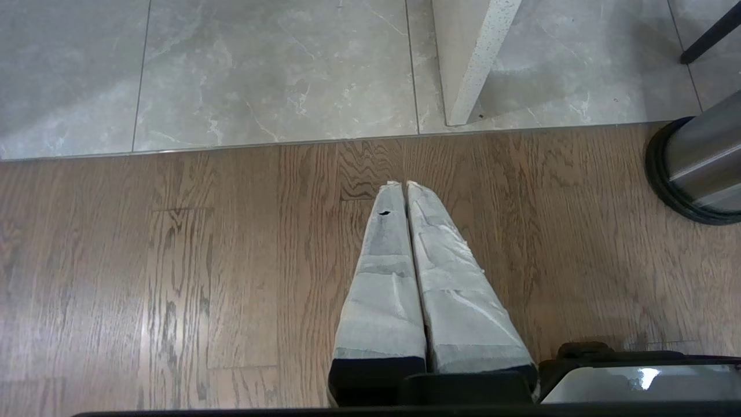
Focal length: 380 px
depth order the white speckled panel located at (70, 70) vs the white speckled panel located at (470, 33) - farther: the white speckled panel located at (70, 70)
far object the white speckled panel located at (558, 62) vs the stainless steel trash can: the white speckled panel
